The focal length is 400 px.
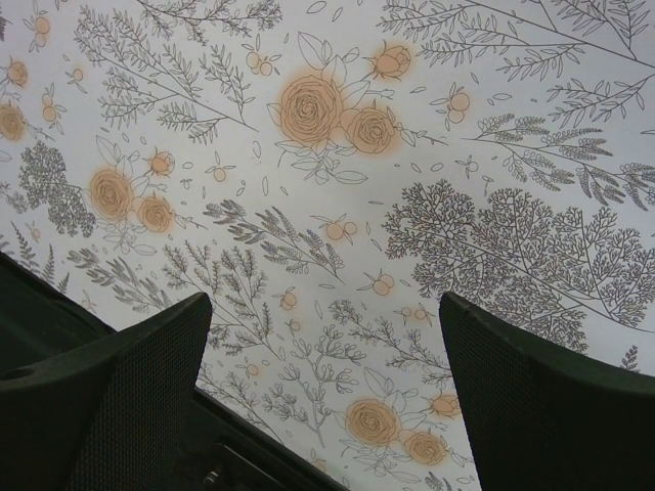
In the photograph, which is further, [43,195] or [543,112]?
[43,195]

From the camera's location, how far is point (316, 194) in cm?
26.0

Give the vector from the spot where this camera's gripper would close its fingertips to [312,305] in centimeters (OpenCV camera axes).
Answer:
(-0.9, 1.9, 13.1)

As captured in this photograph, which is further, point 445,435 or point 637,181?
point 445,435

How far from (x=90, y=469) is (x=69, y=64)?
0.312 metres

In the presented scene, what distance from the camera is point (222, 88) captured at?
261 millimetres

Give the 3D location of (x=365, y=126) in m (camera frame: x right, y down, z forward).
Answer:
(0.023, -0.074, 0.241)

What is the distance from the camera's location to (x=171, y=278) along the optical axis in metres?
0.309

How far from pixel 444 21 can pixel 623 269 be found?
16.8 centimetres

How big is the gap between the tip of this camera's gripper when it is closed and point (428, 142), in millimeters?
132

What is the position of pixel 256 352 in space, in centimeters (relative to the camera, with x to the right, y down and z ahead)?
(-5.4, 7.7, 30.3)

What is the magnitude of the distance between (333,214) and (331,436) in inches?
6.67

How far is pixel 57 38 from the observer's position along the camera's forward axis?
28.6 cm

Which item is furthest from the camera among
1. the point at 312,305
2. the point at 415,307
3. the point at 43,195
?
the point at 43,195

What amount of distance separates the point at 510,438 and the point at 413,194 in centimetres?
16.9

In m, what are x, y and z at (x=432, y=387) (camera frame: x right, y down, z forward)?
(0.070, 0.092, 0.270)

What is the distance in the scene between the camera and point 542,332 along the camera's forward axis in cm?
24.1

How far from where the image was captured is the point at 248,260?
286mm

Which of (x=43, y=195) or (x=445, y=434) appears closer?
(x=445, y=434)

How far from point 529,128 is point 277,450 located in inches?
11.45

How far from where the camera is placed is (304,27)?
23.7 centimetres

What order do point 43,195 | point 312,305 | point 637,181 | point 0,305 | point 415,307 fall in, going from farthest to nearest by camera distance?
1. point 0,305
2. point 43,195
3. point 312,305
4. point 415,307
5. point 637,181

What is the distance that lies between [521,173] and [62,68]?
0.323m

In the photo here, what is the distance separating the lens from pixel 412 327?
0.264 meters

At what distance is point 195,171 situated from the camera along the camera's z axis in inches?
11.05

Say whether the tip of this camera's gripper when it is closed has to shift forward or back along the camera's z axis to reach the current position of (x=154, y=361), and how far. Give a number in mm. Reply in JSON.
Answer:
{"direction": "back", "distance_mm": 47}

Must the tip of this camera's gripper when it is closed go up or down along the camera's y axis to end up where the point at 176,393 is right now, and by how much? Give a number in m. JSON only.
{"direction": "down", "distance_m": 0.023}
